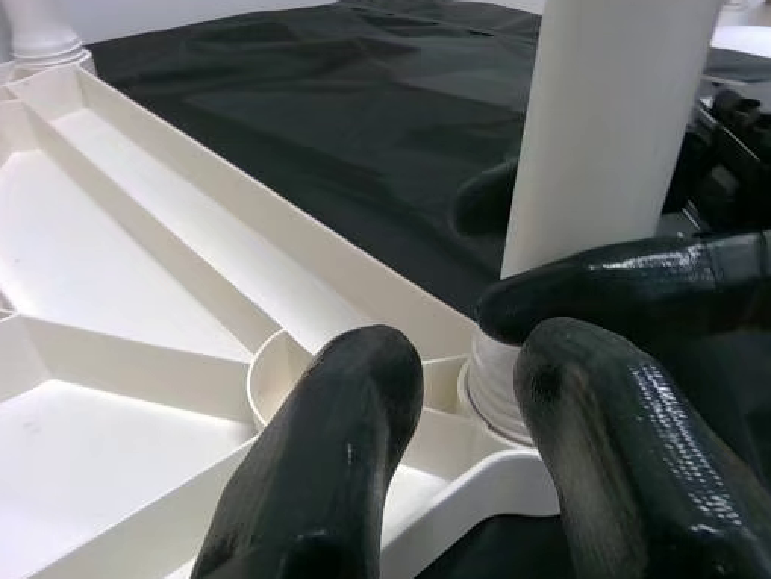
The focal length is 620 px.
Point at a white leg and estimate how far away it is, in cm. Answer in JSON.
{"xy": [629, 17], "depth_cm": 11.2}
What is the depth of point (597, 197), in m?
0.13
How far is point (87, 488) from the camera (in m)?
0.18
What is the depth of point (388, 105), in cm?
43.8
